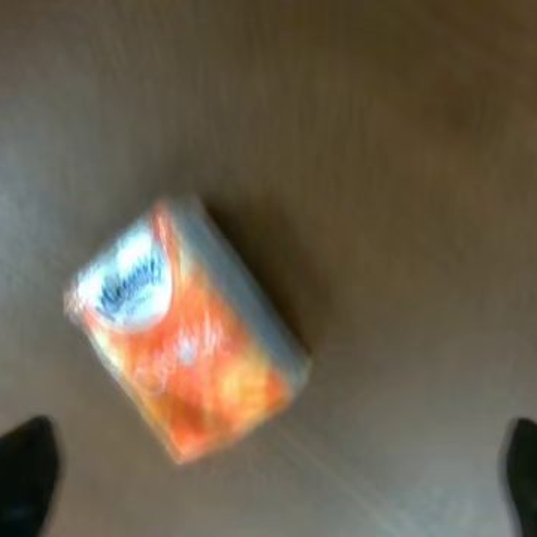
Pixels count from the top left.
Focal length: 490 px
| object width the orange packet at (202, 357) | 57 millimeters |
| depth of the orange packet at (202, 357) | 157 millimeters |
